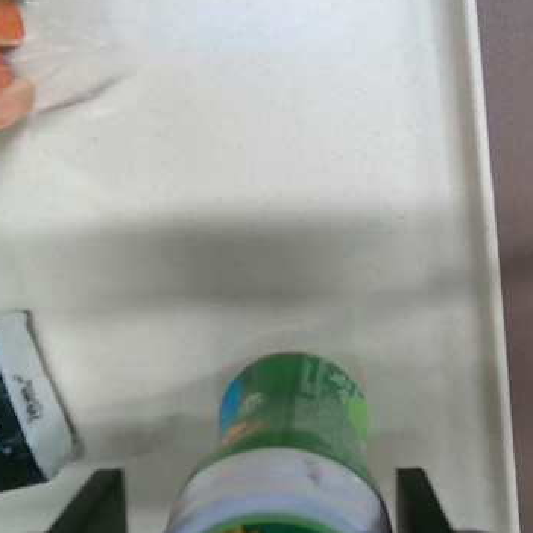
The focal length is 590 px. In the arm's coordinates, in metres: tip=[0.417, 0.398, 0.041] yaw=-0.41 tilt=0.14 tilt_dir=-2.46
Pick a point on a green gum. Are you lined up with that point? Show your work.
Green gum: at (281, 520)
Where the gripper would land: (264, 484)
Error right in the picture ≈ 0.008 m
Error up in the picture ≈ 0.014 m (measured parallel to the ground, though from here the point appears below the landing spot)
Picture right, in the arm's axes = (cos(yaw), sin(yaw)) = (cos(-0.41), sin(-0.41)) = (0.917, -0.399)
Picture up, in the arm's axes = (-sin(yaw), cos(yaw)) = (0.399, 0.917)
Move = error right · picture right + error up · picture up = 0.008 · (0.917, -0.399) + 0.014 · (0.399, 0.917) = (0.013, 0.010) m
Goal = tip + move = (0.417, 0.398) + (0.013, 0.010) = (0.430, 0.408) m
Distance to move = √(0.013² + 0.010²) = 0.016 m
Lined up (within 0.02 m)? 0.016 < 0.02, so yes
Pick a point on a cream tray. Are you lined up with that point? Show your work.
Cream tray: at (266, 146)
Where the gripper would land: (264, 484)
Error right in the picture ≈ -0.002 m
Error up in the picture ≈ 0.087 m
Picture right, in the arm's axes = (cos(yaw), sin(yaw)) = (cos(-0.41), sin(-0.41)) = (0.917, -0.399)
Picture up, in the arm's axes = (-sin(yaw), cos(yaw)) = (0.399, 0.917)
Move = error right · picture right + error up · picture up = -0.002 · (0.917, -0.399) + 0.087 · (0.399, 0.917) = (0.033, 0.081) m
Goal = tip + move = (0.417, 0.398) + (0.033, 0.081) = (0.450, 0.479) m
Distance to move = √(0.033² + 0.081²) = 0.087 m
Lined up (within 0.02 m)? 0.087 ≥ 0.02, so no
